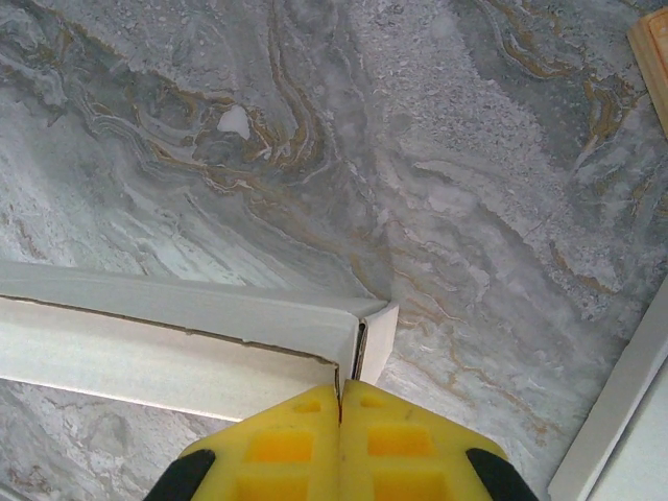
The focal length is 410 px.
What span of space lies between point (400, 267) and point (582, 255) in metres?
0.092

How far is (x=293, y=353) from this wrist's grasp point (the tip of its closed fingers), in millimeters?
16

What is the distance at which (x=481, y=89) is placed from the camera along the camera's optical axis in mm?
213

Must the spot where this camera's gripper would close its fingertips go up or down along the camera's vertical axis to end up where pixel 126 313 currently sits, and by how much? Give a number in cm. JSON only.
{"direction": "up", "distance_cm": 1.8}

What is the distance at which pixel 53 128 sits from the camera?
27.0 cm

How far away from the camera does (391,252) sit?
225mm

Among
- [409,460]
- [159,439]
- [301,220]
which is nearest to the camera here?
[409,460]

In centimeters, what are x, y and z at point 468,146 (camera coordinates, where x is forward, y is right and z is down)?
(21.5, 7.0, -5.5)

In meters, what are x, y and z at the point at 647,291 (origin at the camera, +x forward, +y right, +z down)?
(0.200, 0.155, 0.020)

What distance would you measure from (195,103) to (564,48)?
206 millimetres

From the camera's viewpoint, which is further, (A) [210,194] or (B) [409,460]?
(A) [210,194]

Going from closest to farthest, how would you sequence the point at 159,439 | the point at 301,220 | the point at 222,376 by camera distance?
the point at 222,376 < the point at 301,220 < the point at 159,439

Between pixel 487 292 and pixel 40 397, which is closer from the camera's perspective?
pixel 487 292

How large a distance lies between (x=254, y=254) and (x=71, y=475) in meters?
0.204

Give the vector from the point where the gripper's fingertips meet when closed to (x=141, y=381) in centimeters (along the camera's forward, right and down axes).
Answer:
(1.4, -5.2, -0.1)

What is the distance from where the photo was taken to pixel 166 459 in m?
0.260

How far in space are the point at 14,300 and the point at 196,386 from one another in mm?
63

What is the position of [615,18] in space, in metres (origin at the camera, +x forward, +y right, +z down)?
(0.199, 0.138, -0.115)

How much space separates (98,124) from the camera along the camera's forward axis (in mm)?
262

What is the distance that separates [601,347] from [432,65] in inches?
6.72

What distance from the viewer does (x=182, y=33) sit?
9.75 inches

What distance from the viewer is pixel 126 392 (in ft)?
0.358

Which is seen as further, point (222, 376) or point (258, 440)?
point (222, 376)

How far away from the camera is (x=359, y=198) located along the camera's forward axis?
8.99 inches

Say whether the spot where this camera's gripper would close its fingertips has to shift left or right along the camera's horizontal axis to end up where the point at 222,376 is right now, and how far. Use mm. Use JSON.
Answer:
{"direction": "left", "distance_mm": 29}

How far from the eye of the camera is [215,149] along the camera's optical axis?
246 mm

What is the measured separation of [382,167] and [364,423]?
172 mm
